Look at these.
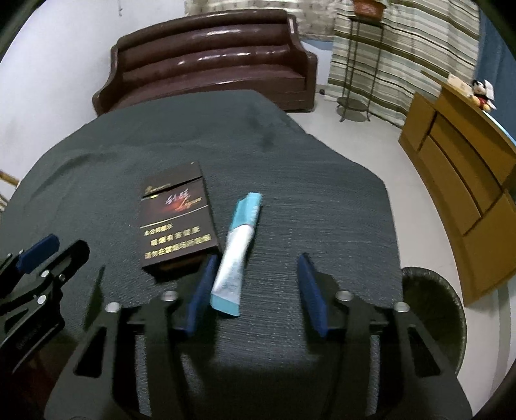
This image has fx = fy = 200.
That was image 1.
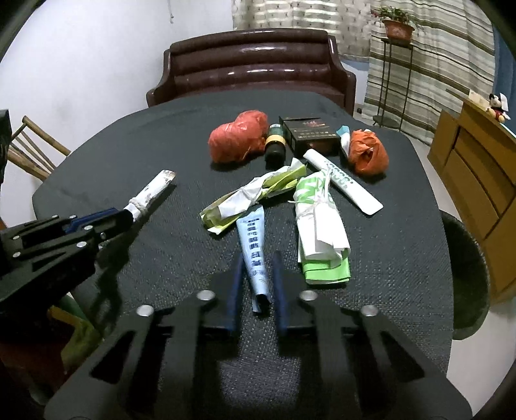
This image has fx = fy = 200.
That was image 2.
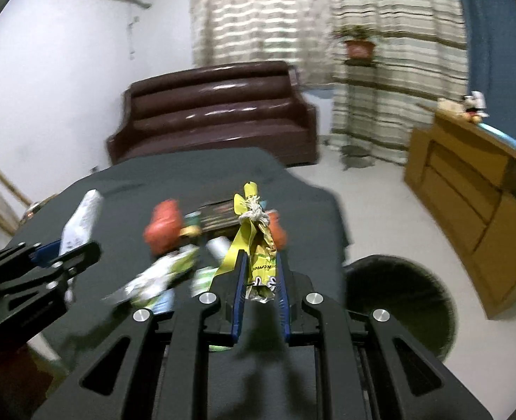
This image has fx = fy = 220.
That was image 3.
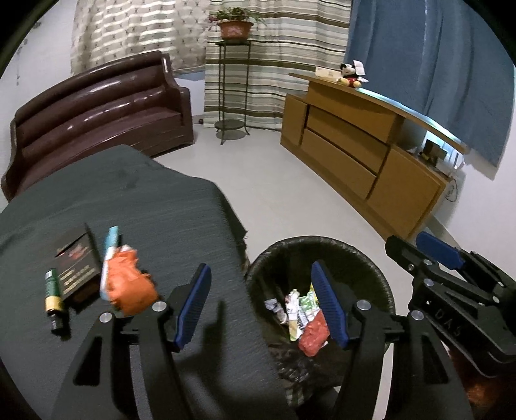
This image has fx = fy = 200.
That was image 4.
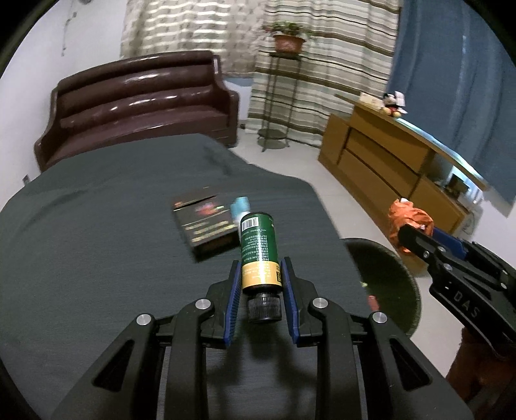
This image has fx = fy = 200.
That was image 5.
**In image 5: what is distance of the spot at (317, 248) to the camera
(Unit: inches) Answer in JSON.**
{"answer_in": 8.3}

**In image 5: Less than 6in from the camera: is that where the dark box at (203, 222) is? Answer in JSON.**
{"answer": false}

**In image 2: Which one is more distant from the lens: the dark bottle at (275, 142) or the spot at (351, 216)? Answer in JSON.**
{"answer": "dark bottle at (275, 142)"}

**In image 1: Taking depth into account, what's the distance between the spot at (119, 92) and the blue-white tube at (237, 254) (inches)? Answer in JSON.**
{"answer_in": 76.4}

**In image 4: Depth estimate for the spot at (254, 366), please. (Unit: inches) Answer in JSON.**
{"answer_in": 4.0}

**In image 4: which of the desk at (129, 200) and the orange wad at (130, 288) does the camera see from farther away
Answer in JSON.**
{"answer": "desk"}

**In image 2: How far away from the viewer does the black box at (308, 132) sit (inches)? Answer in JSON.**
{"answer_in": 7.6}

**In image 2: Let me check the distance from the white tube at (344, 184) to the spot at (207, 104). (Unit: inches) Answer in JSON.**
{"answer_in": 15.6}

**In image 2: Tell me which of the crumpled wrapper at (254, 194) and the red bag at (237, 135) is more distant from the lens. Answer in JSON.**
{"answer": "red bag"}

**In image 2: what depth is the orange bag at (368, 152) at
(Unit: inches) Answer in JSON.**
{"answer_in": 6.0}

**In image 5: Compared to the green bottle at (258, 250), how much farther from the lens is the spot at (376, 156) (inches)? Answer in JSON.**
{"answer_in": 35.3}

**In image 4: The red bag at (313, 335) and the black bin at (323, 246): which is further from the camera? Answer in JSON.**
{"answer": "black bin"}

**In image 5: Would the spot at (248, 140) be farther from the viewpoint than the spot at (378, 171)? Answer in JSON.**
{"answer": true}

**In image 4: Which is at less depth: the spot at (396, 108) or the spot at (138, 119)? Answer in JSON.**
{"answer": "spot at (396, 108)"}

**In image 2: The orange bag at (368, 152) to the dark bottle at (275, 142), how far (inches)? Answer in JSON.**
{"answer_in": 3.4}

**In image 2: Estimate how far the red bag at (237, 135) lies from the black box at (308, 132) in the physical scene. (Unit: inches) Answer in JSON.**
{"answer_in": 3.0}

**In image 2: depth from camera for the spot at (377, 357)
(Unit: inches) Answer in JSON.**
{"answer_in": 1.5}

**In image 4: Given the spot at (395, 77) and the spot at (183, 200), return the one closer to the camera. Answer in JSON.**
{"answer": "spot at (183, 200)"}

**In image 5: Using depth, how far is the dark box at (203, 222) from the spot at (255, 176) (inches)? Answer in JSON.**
{"answer_in": 6.0}

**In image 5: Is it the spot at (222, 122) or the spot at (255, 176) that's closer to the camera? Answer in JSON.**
{"answer": "spot at (255, 176)"}

